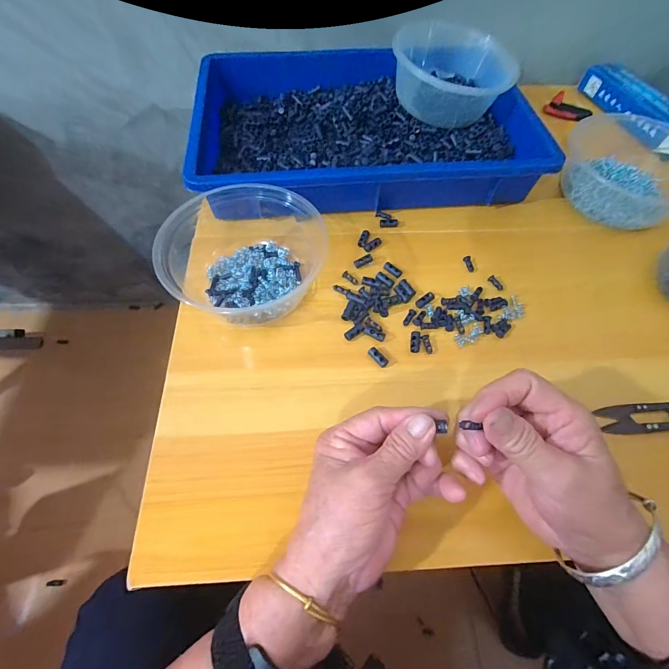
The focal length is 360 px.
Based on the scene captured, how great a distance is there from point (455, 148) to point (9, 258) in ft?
3.129

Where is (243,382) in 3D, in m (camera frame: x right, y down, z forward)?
(-0.076, 0.040, 0.308)

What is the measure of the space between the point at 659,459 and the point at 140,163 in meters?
0.781

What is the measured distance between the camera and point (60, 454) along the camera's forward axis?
30.47 inches

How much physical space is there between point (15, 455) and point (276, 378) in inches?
30.01

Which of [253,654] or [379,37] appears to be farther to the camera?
[379,37]

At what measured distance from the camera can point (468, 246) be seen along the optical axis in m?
0.375

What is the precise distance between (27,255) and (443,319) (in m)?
0.950

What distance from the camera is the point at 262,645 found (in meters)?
0.184

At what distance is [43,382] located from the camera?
0.811m

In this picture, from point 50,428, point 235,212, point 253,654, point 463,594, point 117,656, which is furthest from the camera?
point 50,428

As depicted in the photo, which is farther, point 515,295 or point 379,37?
point 379,37

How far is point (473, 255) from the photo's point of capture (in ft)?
1.207

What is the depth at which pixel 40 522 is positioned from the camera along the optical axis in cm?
72.8

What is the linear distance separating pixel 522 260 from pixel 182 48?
52.8 cm

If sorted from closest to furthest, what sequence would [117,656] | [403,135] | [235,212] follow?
1. [117,656]
2. [235,212]
3. [403,135]

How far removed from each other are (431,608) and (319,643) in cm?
58.1

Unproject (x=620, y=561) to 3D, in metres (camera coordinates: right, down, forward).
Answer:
(0.149, 0.118, 0.190)

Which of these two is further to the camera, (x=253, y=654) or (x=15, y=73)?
(x=15, y=73)

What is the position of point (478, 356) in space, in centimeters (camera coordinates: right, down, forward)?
(12.3, 1.9, 31.2)

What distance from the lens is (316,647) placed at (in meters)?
0.194

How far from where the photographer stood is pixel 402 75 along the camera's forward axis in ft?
1.421

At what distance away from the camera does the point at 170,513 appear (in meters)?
0.254
